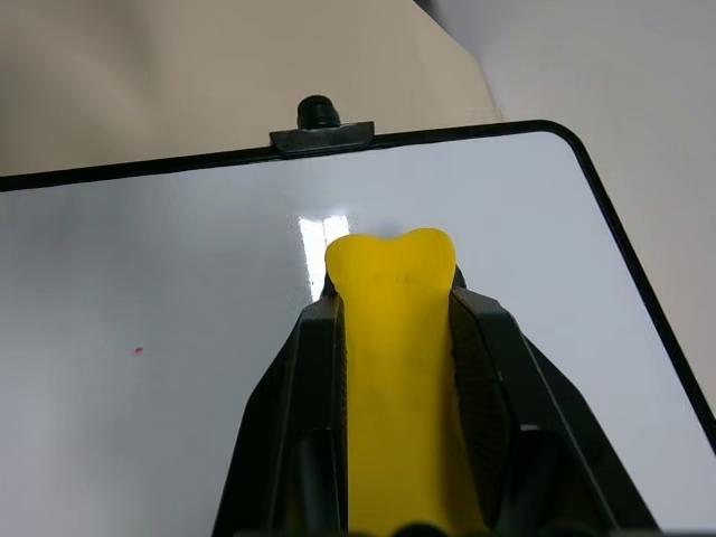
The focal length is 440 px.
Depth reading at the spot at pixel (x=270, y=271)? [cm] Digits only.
12.0
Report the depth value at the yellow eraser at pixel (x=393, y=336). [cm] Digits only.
9.3
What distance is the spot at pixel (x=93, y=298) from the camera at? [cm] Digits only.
11.1
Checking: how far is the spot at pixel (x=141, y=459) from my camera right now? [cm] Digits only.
10.0
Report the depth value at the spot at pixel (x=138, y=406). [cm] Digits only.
10.4
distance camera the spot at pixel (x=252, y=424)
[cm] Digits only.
6.4
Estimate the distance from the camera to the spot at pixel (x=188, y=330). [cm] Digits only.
11.1
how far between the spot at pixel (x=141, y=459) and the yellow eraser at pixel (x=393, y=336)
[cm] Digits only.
6.4
